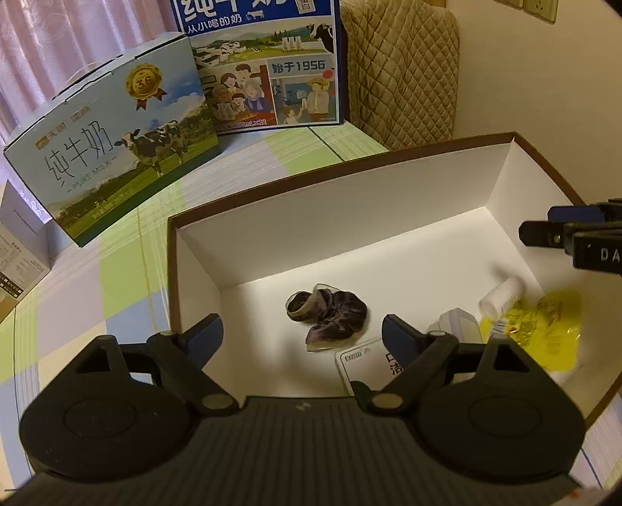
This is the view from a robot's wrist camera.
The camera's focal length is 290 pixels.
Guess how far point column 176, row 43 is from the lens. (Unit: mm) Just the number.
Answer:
261
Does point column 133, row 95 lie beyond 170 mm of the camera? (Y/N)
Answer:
Y.
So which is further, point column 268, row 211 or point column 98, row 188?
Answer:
point column 98, row 188
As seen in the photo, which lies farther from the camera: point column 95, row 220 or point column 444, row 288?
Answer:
point column 95, row 220
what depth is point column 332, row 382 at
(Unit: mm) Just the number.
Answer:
228
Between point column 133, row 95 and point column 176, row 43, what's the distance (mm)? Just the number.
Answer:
82
